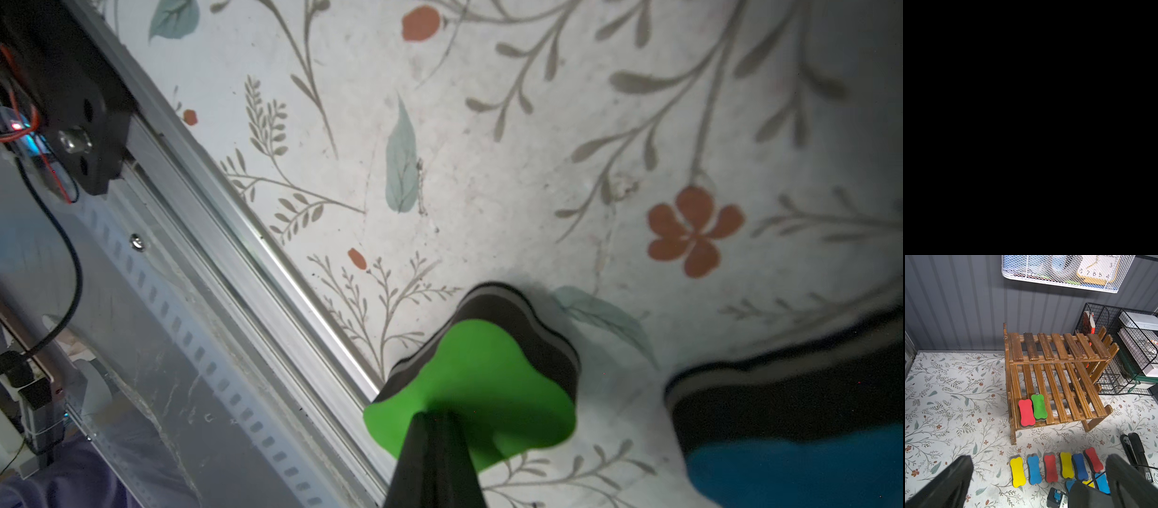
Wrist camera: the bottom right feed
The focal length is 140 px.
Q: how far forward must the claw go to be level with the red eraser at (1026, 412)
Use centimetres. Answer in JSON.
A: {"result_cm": 23.5}
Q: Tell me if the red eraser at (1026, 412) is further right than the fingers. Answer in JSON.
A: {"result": false}
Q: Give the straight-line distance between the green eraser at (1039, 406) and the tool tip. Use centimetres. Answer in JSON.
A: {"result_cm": 29.4}
